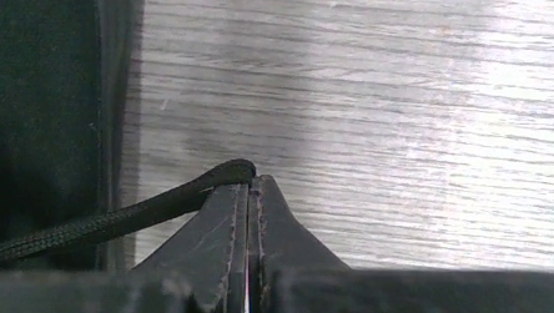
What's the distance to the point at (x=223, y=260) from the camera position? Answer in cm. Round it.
9
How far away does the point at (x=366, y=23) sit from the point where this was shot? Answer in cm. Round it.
15
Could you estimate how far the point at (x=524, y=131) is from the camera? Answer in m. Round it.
0.15
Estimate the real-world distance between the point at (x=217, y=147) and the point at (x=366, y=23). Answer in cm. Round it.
5
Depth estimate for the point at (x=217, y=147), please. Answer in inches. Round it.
6
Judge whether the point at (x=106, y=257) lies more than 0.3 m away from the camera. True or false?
false
